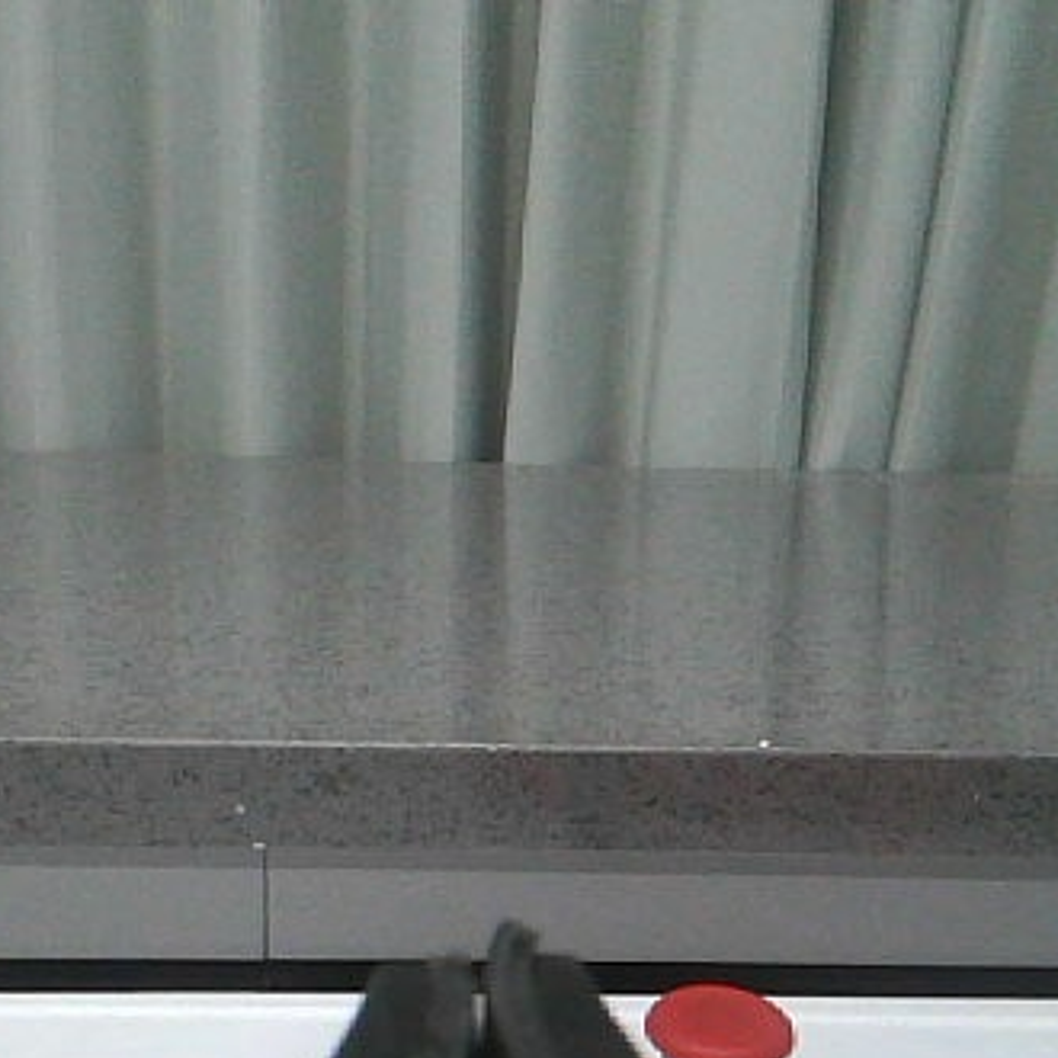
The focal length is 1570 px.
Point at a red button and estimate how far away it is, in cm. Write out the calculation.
Position in the image: (716, 1027)
Endpoints: (649, 1032), (793, 1032)
Apparent size = 793 - 649 = 144 px
Actual size ~ 3.7 cm
Distance from the camera = focal length * actual size / apparent size = 1570 * 3.7 / 144 = 40.3 cm
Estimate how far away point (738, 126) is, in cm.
98.4
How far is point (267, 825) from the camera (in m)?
0.551
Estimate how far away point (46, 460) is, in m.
1.048
